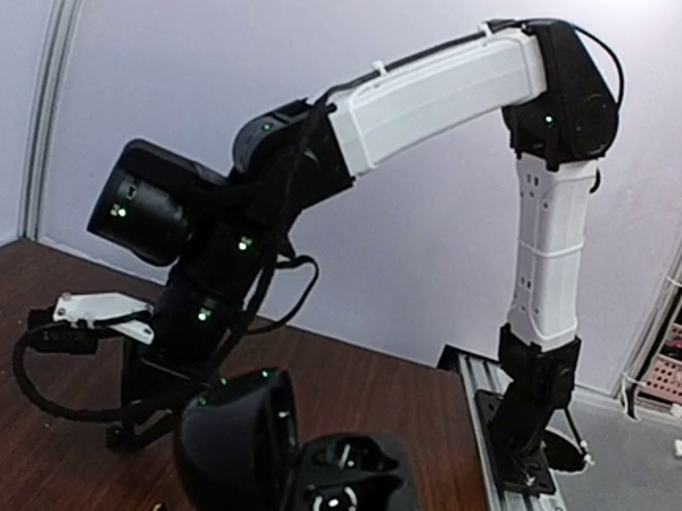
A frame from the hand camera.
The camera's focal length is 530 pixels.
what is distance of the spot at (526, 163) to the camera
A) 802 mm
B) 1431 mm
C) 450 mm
C
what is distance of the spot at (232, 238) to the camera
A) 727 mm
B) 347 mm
B
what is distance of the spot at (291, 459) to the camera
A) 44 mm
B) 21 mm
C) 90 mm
C
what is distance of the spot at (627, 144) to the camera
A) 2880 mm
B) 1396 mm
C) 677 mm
C
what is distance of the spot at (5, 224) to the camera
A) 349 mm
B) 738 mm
B
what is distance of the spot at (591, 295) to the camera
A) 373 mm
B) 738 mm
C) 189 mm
B
